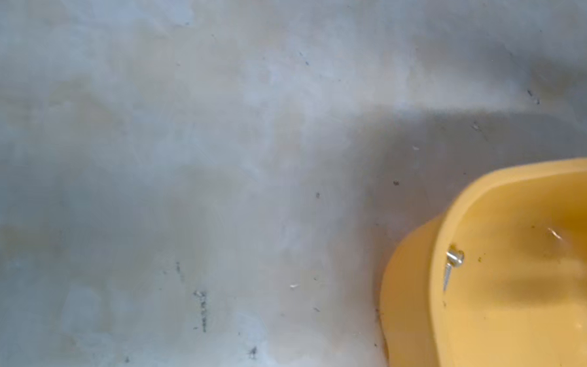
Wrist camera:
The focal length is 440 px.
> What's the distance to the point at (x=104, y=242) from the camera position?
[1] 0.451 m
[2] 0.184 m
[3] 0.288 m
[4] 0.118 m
2
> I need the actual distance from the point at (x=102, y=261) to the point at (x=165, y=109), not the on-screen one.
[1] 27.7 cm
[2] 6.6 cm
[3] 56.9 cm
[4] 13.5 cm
2
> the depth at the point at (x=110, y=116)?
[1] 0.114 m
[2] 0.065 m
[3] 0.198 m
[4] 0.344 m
3
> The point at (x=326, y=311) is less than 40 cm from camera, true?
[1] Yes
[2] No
1
